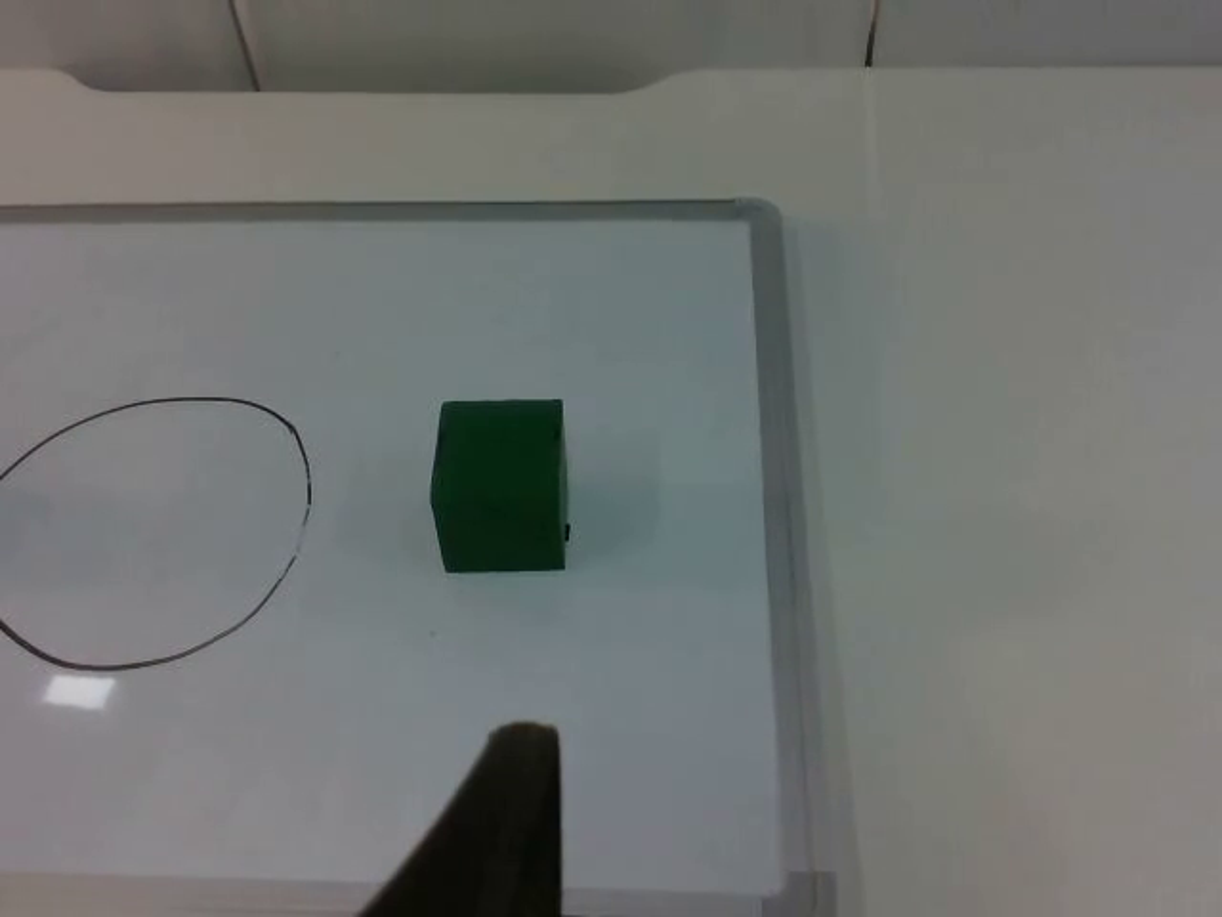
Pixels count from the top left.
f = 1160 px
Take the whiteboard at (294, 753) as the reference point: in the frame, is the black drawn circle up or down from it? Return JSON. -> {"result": "up"}
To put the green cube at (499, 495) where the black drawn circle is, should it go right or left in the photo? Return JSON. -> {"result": "left"}
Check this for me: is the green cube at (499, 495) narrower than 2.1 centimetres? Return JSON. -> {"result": false}
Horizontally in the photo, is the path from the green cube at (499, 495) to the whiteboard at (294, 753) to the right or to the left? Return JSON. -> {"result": "left"}
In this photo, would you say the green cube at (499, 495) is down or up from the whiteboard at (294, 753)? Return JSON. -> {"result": "up"}
